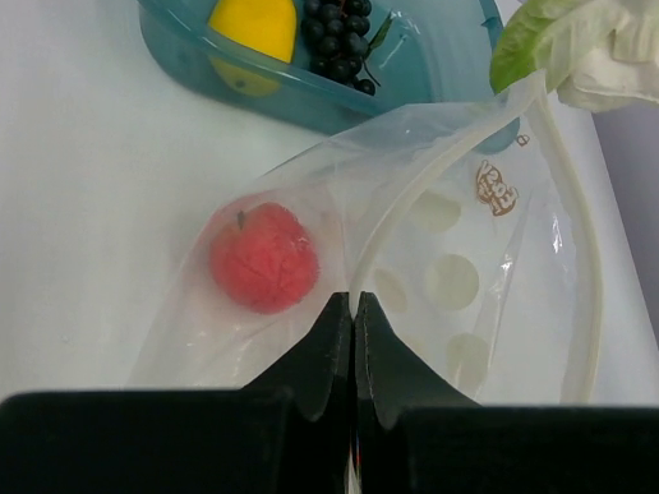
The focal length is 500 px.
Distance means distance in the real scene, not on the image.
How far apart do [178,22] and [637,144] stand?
71.0 cm

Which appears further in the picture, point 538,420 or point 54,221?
point 54,221

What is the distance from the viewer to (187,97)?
1.220 feet

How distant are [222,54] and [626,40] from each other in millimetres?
229

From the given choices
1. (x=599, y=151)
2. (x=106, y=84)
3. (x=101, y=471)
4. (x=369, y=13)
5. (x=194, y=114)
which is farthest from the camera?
(x=599, y=151)

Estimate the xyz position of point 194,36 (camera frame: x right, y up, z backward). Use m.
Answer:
(-0.079, 0.124, -0.295)

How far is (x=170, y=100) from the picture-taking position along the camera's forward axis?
0.364 metres

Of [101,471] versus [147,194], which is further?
[147,194]

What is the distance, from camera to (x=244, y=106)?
39.3 centimetres

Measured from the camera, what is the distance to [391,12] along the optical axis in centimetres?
54.4

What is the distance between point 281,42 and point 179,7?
0.090 m

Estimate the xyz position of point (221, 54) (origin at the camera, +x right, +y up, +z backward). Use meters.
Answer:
(-0.065, 0.117, -0.303)

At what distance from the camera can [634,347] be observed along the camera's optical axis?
61.3 centimetres

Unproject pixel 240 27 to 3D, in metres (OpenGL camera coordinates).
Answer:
(-0.062, 0.155, -0.351)

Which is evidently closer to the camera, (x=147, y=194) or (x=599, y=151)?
(x=147, y=194)

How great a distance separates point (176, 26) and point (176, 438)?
0.306 m

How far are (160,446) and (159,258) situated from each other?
1.004ft

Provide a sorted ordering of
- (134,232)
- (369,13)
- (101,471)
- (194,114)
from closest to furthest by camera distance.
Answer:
(101,471), (134,232), (194,114), (369,13)

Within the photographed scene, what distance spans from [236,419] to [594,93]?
309 mm

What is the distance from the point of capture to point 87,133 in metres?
0.323

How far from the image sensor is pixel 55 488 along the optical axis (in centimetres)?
3.1

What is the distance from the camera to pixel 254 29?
354mm

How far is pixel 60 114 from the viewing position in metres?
0.317
